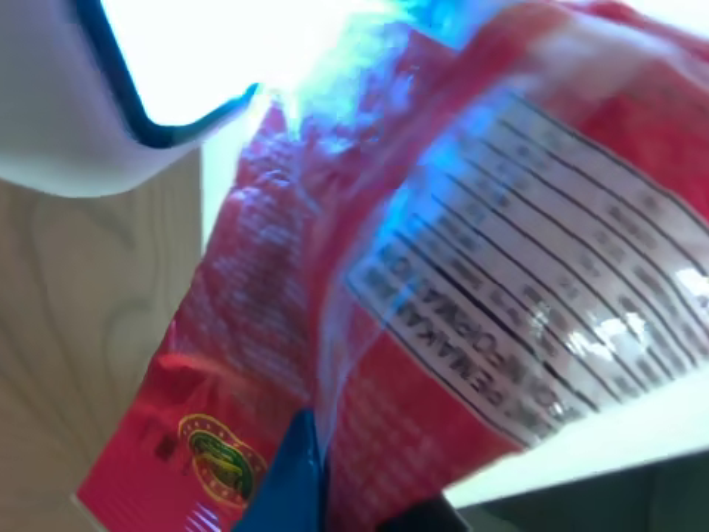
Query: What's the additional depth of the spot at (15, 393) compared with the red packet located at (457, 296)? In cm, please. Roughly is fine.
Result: By about 18 centimetres.
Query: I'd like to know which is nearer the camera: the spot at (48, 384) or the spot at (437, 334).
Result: The spot at (437, 334), by the look of it.
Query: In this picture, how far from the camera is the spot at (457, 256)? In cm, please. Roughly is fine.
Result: Around 7 centimetres.
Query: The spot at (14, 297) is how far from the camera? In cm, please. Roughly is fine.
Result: The depth is 20 centimetres.
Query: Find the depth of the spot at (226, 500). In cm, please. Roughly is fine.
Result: It's 10 centimetres away.
